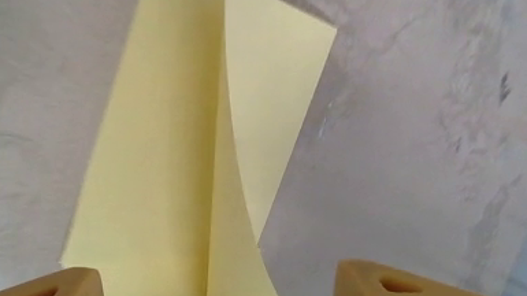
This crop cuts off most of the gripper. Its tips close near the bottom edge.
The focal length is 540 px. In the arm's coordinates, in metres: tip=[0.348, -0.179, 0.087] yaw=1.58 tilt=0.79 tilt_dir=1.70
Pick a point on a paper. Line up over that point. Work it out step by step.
Paper: pixel (222, 60)
Where the gripper would land: (22, 150)
Gap right in the picture: about 0.072 m
Gap up in the picture: about 0.010 m
Picture right, in the arm's axes = (cos(yaw), sin(yaw)) = (cos(1.58), sin(1.58)) = (-0.009, 1.000)
Picture up, in the arm's axes = (-sin(yaw), cos(yaw)) = (-1.000, -0.009)
Move = gap right * picture right + gap up * picture up = 0.072 * (-0.009, 1.000) + 0.010 * (-1.000, -0.009) = (-0.011, 0.072) m
New position = tip + move = (0.348, -0.179) + (-0.011, 0.072) = (0.337, -0.107) m
Distance to move = sqrt((-0.011)^2 + 0.072^2) = 0.073 m
Lined up to begin with (within 0.02 m)? 0.073 >= 0.02, so no
